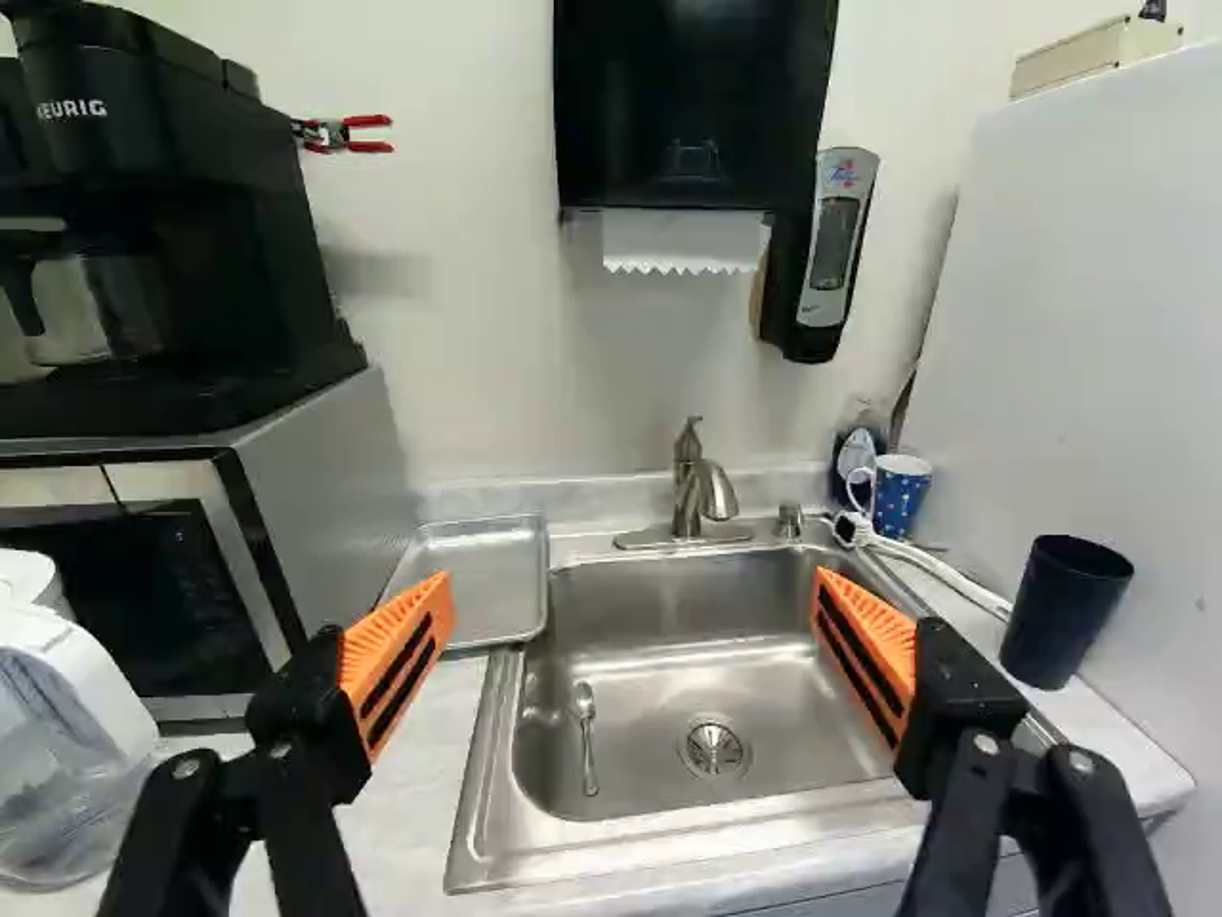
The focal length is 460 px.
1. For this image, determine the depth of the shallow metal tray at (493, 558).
77.7cm, roughly.
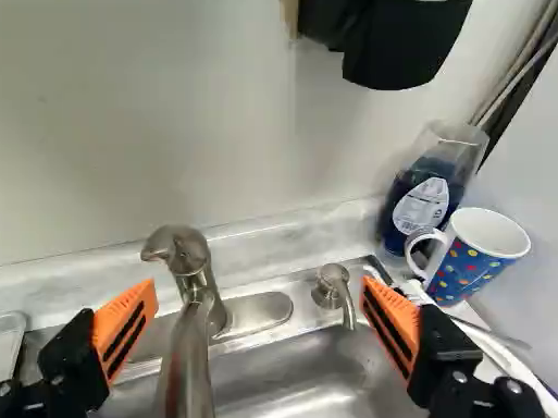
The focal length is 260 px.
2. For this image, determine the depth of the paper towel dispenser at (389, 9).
17.4cm, roughly.
